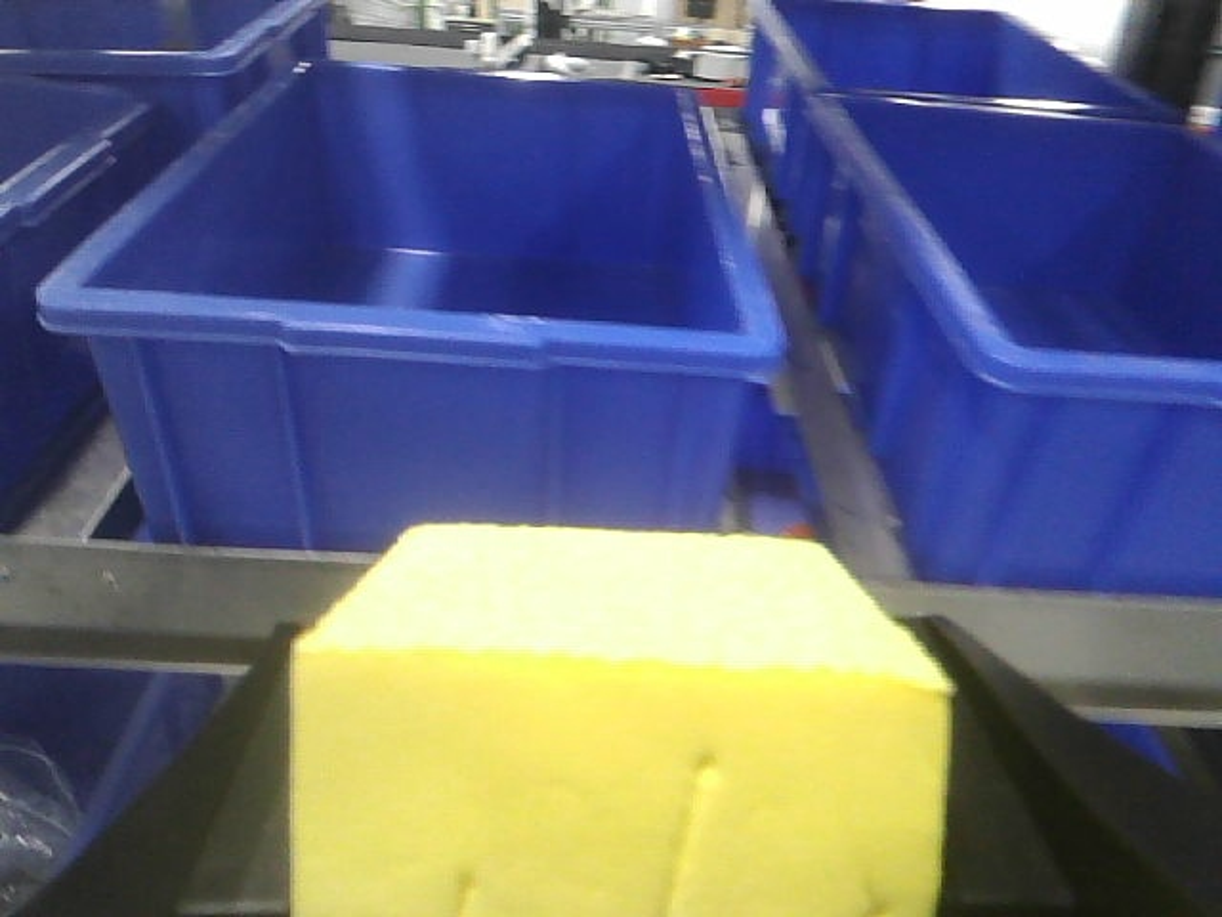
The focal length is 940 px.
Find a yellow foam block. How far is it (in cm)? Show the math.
Pixel: (611, 765)
Edges: (291, 720), (949, 720)
Apparent span = 949 − 291 = 658 px
Physical span ≈ 5.4 cm
Distance = focal length × physical span / apparent span = 940 × 5.4 / 658 = 7.7 cm
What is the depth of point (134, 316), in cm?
44.3
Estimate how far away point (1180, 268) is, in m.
0.845
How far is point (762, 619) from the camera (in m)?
0.085
